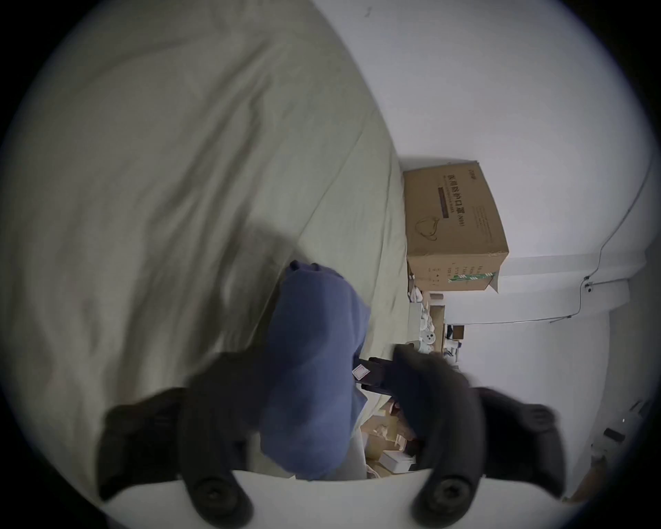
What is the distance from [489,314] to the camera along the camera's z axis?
2261 mm

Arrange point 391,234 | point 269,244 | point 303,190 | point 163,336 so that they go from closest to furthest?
1. point 163,336
2. point 269,244
3. point 303,190
4. point 391,234

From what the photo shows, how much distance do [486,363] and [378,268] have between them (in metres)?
3.133

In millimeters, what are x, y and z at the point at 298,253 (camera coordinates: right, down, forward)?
(-32, -11, 191)

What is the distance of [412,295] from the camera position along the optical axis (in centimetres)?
99.2

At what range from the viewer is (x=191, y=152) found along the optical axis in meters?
0.094

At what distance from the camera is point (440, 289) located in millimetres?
1142

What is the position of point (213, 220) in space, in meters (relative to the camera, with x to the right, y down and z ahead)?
(-0.078, -0.030, 0.113)

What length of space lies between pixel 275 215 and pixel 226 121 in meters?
0.093

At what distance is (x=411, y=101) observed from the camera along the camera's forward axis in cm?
66.3

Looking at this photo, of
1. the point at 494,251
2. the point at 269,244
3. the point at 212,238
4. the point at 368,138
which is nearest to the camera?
the point at 212,238

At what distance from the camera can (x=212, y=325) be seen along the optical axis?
4.18 inches

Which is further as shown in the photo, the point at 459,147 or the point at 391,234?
the point at 459,147

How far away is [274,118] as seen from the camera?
161 millimetres

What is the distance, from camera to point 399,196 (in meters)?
0.804

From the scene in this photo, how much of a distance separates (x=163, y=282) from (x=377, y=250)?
0.403m

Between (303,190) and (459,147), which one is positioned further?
(459,147)

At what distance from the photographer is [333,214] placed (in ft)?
0.846

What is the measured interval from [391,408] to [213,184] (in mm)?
1511

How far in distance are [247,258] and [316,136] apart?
201 mm

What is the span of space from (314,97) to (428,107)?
0.827 metres

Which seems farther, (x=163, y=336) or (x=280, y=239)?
(x=280, y=239)

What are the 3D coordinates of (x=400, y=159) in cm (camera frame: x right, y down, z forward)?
(41.8, -63.1, 101.9)
